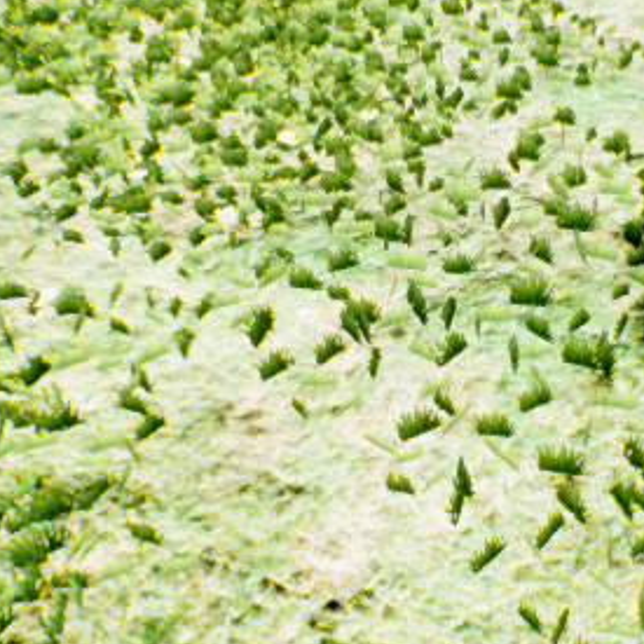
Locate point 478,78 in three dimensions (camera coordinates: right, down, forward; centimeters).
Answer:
(68, -106, 310)

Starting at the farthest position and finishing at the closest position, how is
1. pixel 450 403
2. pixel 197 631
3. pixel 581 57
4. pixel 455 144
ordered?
1. pixel 581 57
2. pixel 455 144
3. pixel 450 403
4. pixel 197 631

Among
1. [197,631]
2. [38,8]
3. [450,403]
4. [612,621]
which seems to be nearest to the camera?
[612,621]

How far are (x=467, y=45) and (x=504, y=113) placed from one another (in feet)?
1.99

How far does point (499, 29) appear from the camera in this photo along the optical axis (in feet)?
11.2

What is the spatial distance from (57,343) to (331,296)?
780 mm

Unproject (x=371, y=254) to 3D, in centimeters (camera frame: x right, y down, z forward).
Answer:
(17, -23, 245)

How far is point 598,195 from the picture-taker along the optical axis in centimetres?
250

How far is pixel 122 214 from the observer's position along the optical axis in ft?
8.82

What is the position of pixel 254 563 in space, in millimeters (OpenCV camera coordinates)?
(-131, 526, 1784)

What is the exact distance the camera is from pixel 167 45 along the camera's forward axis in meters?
3.50

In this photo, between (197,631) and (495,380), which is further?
(495,380)

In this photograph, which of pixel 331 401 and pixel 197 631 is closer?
pixel 197 631

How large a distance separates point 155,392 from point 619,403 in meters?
1.24

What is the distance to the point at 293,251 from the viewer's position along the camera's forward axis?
2503mm

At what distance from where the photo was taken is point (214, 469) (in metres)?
1.97

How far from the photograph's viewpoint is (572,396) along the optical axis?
1956 mm

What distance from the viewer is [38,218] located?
2.77m

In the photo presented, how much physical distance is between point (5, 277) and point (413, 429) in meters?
1.33

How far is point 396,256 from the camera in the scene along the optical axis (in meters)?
2.33

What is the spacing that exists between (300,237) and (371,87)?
95 cm

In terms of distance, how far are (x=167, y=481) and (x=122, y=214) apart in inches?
42.8
